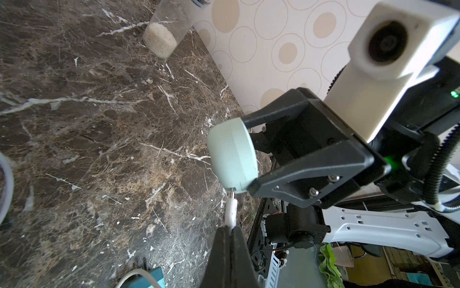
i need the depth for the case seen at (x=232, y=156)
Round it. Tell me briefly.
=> Relative to the camera, the case seen at (x=232, y=156) sits at a depth of 10 cm.
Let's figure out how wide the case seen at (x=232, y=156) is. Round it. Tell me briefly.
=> To grasp the case seen at (x=232, y=156), the gripper must open about 3 cm.
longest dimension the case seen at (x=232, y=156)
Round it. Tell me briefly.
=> Measured end to end, the case seen at (x=232, y=156) is approximately 5 cm.
